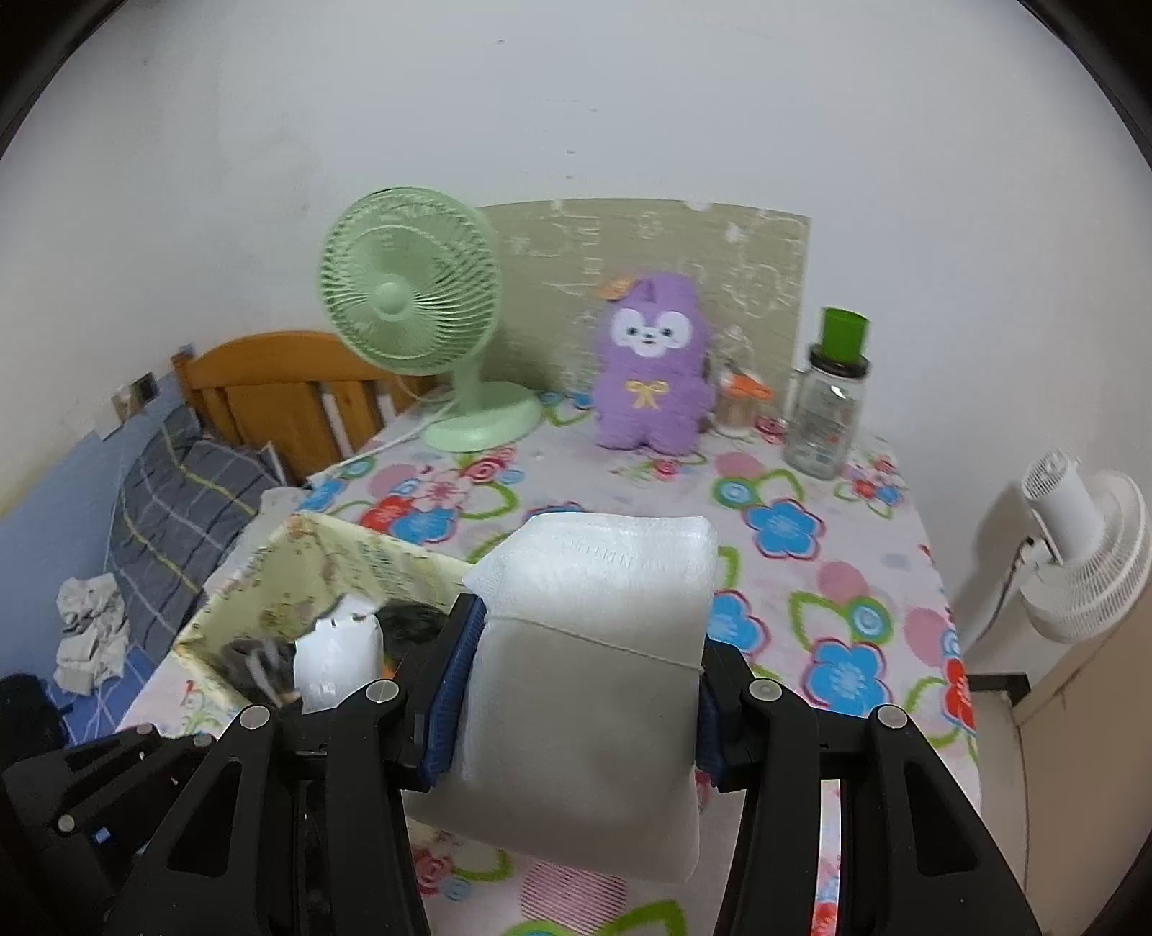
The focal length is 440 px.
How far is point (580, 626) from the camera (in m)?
0.090
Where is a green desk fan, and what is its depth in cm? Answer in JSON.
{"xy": [410, 287], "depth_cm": 37.3}
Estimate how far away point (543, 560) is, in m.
0.103
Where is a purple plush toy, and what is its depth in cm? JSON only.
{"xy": [651, 367], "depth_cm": 47.2}
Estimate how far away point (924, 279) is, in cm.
38.5
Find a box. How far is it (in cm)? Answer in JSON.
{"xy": [345, 562], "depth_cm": 30.6}
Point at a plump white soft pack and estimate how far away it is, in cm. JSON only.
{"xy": [597, 648], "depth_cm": 8.7}
